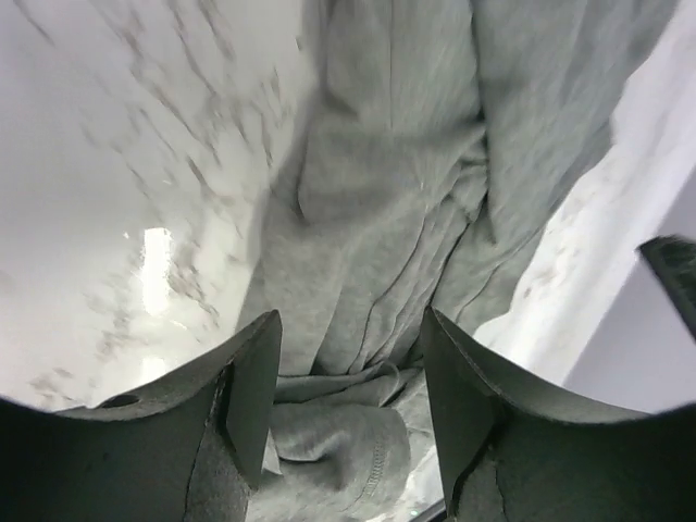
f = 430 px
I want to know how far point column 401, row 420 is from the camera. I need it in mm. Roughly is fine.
265 millimetres

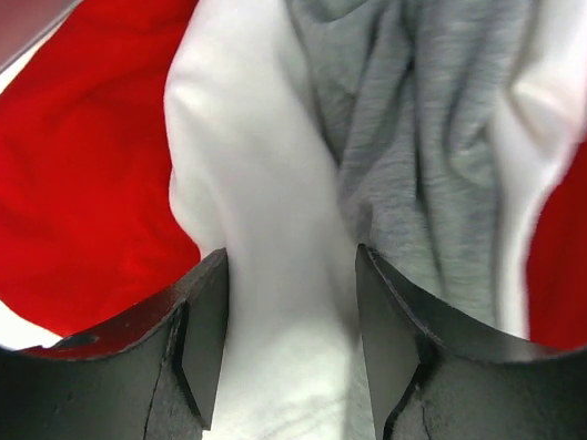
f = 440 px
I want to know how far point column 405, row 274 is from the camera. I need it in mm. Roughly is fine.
156 millimetres

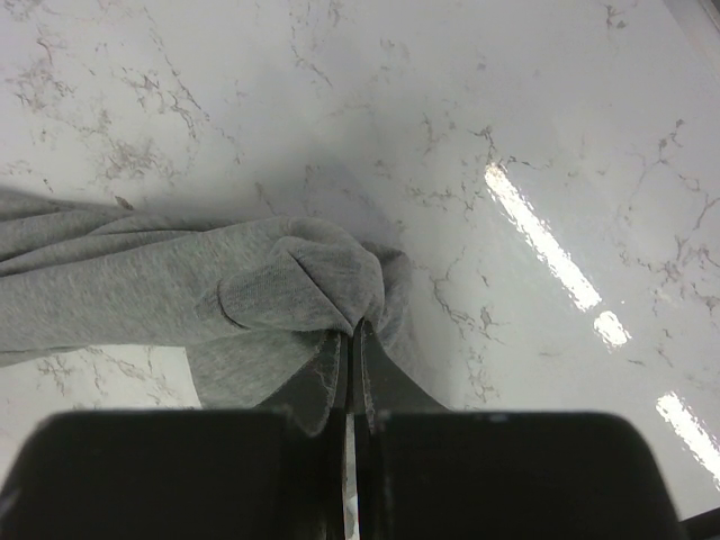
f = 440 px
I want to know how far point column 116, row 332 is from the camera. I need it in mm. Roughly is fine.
258 millimetres

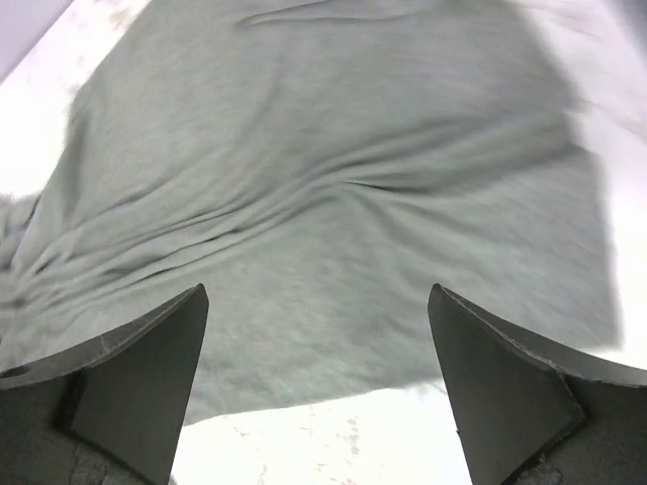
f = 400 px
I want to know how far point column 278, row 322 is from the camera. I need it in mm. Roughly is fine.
379 millimetres

